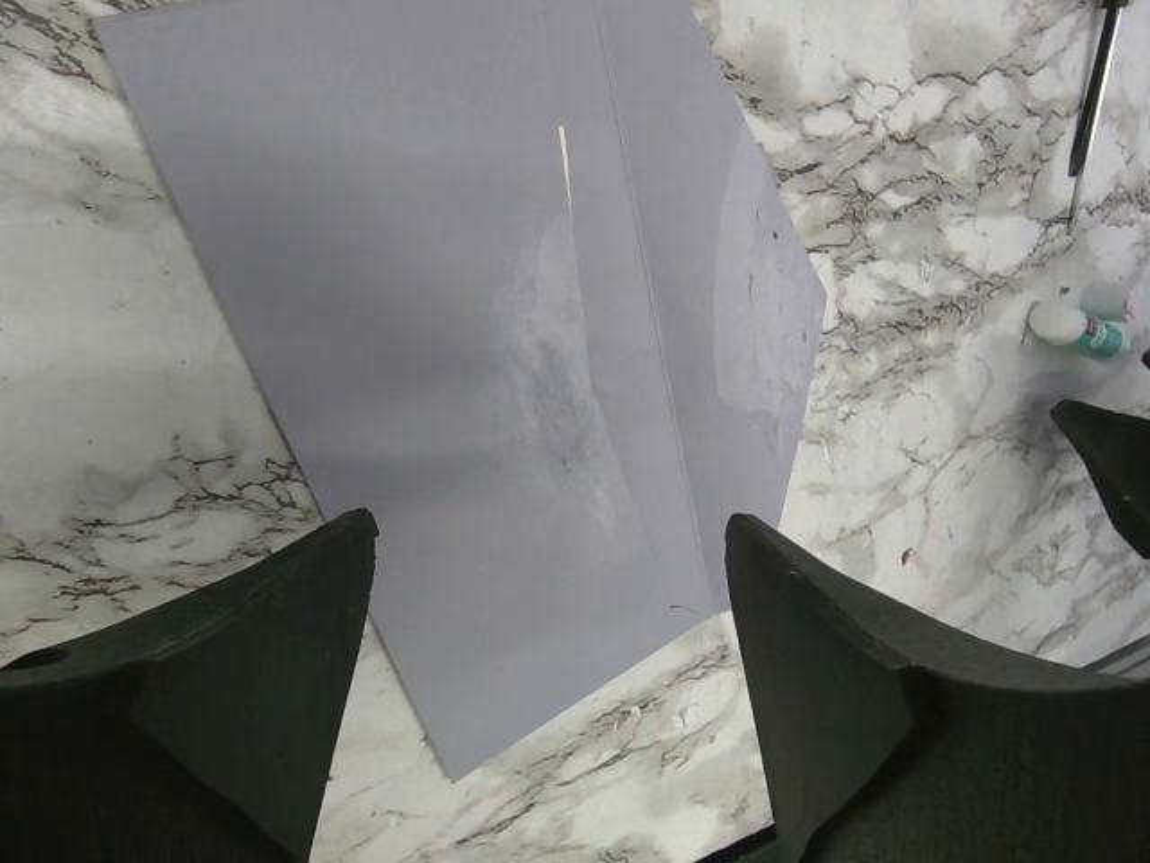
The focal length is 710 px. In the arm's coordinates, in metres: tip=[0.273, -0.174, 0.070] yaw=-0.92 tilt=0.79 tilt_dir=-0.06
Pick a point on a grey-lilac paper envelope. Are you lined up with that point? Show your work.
Grey-lilac paper envelope: at (493, 234)
Going straight down, the gripper lands at: (445, 457)
Offset right in the picture ≈ 0.016 m
Offset up in the picture ≈ 0.058 m
Picture right, in the arm's axes = (cos(yaw), sin(yaw)) = (cos(-0.92), sin(-0.92)) = (0.606, -0.796)
Picture up, in the arm's axes = (-sin(yaw), cos(yaw)) = (0.796, 0.606)
Move = offset right * picture right + offset up * picture up = 0.016 * (0.606, -0.796) + 0.058 * (0.796, 0.606) = (0.056, 0.022) m
Target = tip + move = (0.273, -0.174) + (0.056, 0.022) = (0.329, -0.152) m
Length of the move = sqrt(0.056^2 + 0.022^2) = 0.060 m
Lined up (within 0.02 m)? 0.060 >= 0.02, so no
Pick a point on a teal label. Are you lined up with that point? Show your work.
Teal label: at (1100, 340)
Going straight down, the gripper lands at: (445, 457)
Offset right in the picture ≈ 0.339 m
Offset up in the picture ≈ 0.003 m
Picture right, in the arm's axes = (cos(yaw), sin(yaw)) = (cos(-0.92), sin(-0.92)) = (0.606, -0.796)
Picture up, in the arm's axes = (-sin(yaw), cos(yaw)) = (0.796, 0.606)
Move = offset right * picture right + offset up * picture up = 0.339 * (0.606, -0.796) + 0.003 * (0.796, 0.606) = (0.208, -0.268) m
Target = tip + move = (0.273, -0.174) + (0.208, -0.268) = (0.481, -0.442) m
Length of the move = sqrt(0.208^2 + (-0.268)^2) = 0.339 m
Lined up (within 0.02 m)? 0.339 >= 0.02, so no
